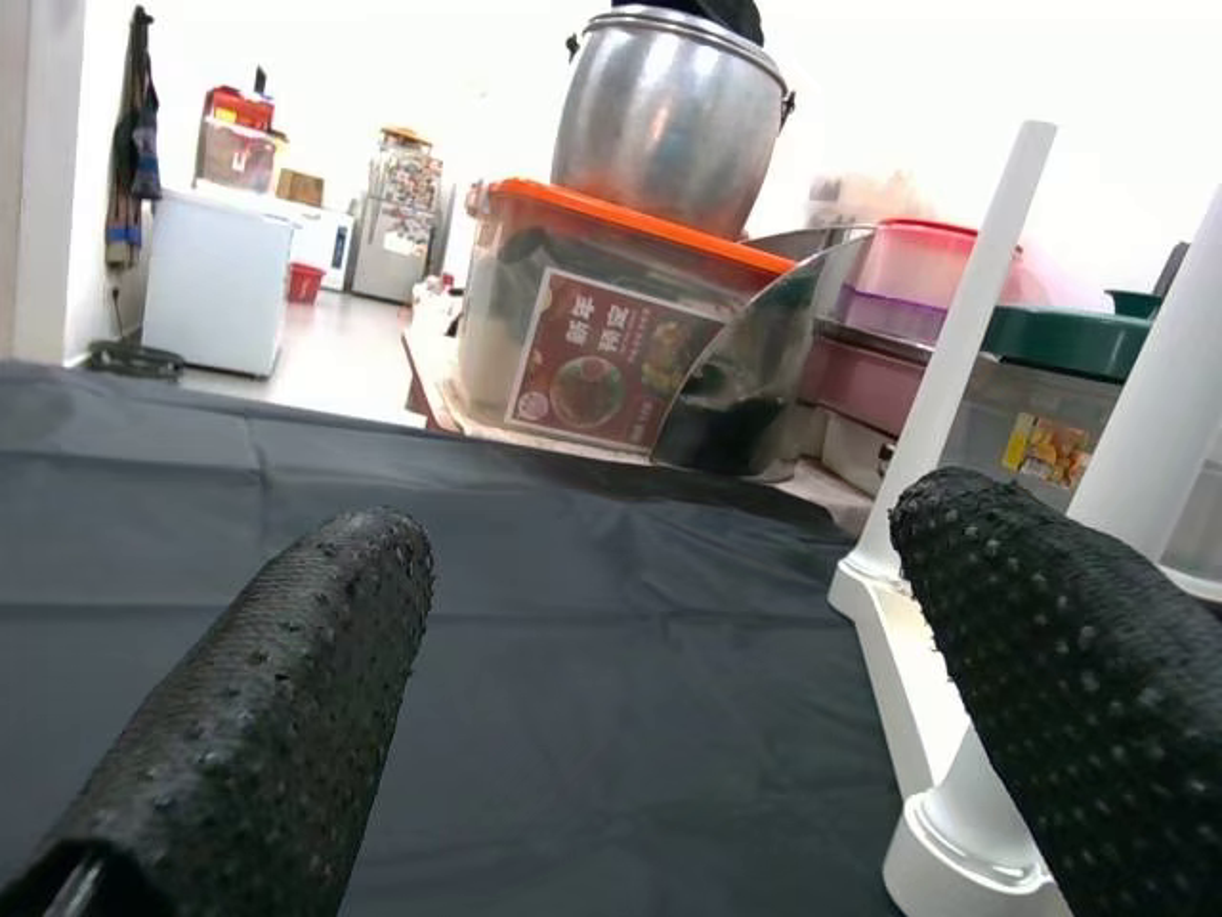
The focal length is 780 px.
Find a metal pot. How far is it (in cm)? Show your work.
Pixel: (669, 107)
Endpoints: (570, 83), (772, 146)
Apparent span = sqrt((772 - 570)^2 + (146 - 83)^2) = 212 px
Real span ≈ 27.4 cm
Distance from the camera = focal length * real span / apparent span = 780 * 27.4 / 212 = 100.8 cm
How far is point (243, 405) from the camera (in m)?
0.745
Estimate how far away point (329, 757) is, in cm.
6.7
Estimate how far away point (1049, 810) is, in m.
0.073
